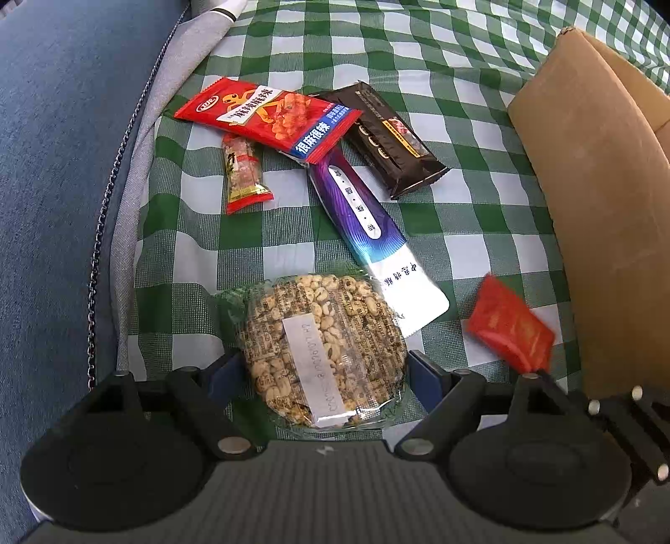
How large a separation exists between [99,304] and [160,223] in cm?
6.2

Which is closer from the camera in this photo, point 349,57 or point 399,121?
point 399,121

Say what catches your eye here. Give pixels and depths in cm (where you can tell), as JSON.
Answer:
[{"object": "chain", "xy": [124, 144]}, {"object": "open cardboard box", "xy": [603, 209]}, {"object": "small red-ended candy", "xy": [243, 174], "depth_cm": 19.2}, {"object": "red spicy snack bag", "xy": [268, 115], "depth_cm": 19.7}, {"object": "blue cushion", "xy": [55, 168]}, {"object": "dark brown bar", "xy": [392, 140], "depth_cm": 20.4}]

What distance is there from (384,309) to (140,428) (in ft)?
0.367

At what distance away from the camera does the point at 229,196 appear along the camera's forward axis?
193 millimetres

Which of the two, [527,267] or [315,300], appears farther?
[527,267]

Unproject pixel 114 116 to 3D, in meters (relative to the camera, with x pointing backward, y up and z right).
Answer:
(-0.155, 0.113, -0.147)

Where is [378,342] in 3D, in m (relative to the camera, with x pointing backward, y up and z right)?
(-0.135, -0.027, 0.023)

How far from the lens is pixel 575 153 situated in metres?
0.171

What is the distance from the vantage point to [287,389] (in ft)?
0.405

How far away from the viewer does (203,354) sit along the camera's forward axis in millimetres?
150

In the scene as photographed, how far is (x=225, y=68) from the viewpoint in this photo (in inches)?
9.05

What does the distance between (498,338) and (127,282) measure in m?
0.235

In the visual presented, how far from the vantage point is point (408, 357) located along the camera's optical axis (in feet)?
0.446

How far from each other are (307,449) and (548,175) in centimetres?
27.8

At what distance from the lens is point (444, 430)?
0.066 metres

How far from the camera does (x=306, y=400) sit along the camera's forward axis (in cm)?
12.2

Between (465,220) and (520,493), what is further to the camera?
(465,220)
